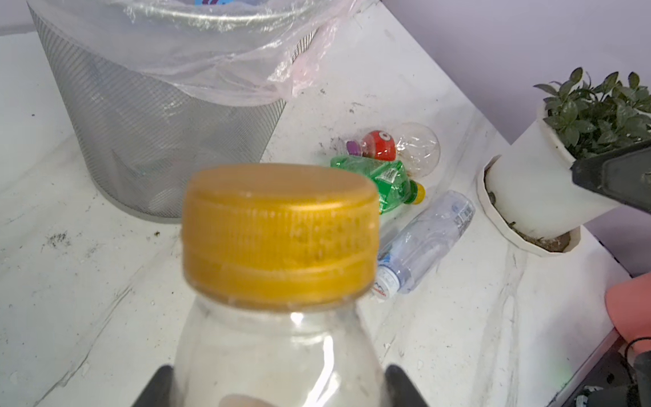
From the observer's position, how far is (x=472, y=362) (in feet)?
1.60

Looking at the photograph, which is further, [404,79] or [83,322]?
[404,79]

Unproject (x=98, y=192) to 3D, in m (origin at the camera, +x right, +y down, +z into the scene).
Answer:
(-0.262, -0.012, 0.417)

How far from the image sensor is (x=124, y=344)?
0.36 meters

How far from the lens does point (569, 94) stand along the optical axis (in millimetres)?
504

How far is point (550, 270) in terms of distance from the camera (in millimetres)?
602

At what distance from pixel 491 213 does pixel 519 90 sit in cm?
28.0

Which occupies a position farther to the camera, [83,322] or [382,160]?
[382,160]

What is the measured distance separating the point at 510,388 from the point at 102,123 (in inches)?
19.99

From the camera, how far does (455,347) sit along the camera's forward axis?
48.7 centimetres

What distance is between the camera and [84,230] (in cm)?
39.3

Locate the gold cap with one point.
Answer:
(278,238)

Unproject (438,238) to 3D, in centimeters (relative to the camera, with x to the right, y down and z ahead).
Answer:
(13.1, 3.7, 48.7)

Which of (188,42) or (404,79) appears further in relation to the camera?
(404,79)

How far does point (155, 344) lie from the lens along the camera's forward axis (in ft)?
1.22

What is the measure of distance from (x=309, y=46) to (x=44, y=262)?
331 millimetres

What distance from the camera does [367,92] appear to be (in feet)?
2.17

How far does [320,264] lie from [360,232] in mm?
10
